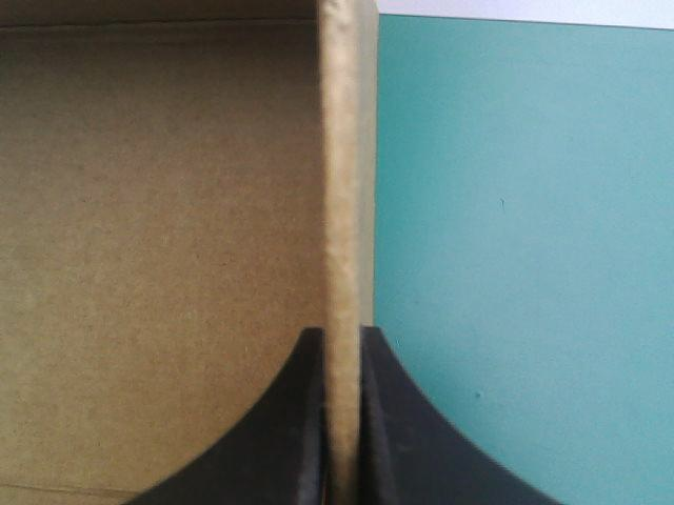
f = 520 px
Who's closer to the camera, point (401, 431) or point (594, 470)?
point (401, 431)
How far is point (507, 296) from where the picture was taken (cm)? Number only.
43.5
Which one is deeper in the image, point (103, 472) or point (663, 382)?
point (663, 382)
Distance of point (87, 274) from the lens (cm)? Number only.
18.6
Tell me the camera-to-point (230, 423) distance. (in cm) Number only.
19.1
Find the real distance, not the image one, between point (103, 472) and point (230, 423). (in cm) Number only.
5.2
